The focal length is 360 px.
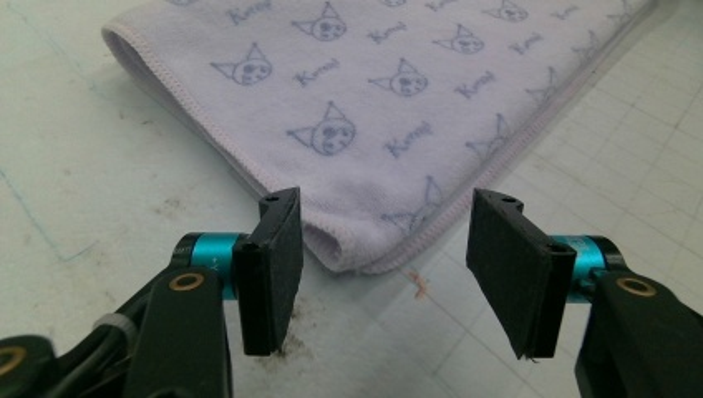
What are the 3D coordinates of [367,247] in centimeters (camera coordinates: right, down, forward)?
(0.6, 1.8, 13.1)

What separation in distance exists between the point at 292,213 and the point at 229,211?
0.073 m

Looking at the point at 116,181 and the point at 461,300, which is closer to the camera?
the point at 461,300

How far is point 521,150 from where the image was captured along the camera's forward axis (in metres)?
0.182

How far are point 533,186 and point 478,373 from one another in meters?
0.092

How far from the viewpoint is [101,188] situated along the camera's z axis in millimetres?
155

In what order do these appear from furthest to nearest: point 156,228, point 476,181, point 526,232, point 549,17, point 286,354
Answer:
point 549,17, point 476,181, point 156,228, point 286,354, point 526,232

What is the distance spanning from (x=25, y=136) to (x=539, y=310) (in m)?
0.221

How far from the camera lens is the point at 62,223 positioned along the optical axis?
0.145m

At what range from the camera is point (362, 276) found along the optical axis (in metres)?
0.140

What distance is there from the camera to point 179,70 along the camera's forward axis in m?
0.176

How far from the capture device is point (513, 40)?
0.216 meters

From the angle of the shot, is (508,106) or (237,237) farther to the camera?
(508,106)

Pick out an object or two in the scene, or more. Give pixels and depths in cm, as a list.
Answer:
- pale gridded tabletop (100, 216): 14.8 cm

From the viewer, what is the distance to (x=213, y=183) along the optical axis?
0.526ft

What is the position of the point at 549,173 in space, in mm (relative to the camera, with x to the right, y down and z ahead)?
(97, -13, 176)

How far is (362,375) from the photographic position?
0.391 ft

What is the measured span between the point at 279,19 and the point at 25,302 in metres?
0.178
